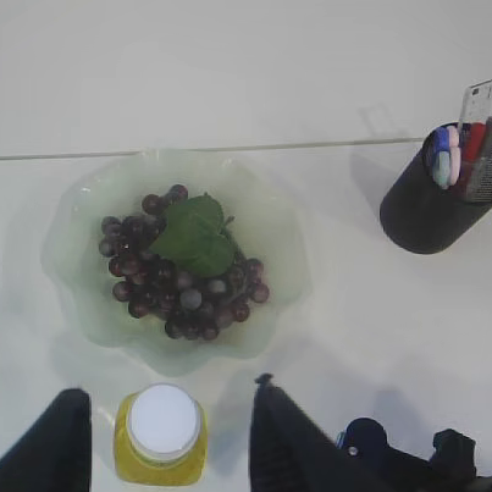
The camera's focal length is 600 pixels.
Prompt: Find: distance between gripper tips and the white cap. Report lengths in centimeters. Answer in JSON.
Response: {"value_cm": 21.1}

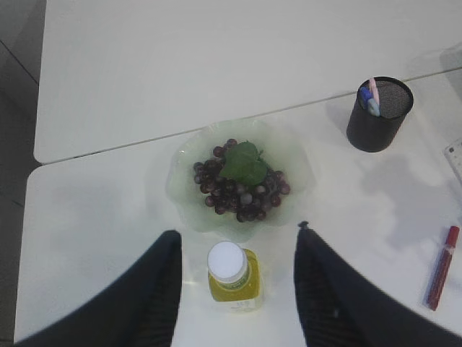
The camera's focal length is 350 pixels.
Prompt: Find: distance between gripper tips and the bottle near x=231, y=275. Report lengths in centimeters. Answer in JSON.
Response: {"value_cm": 24.8}

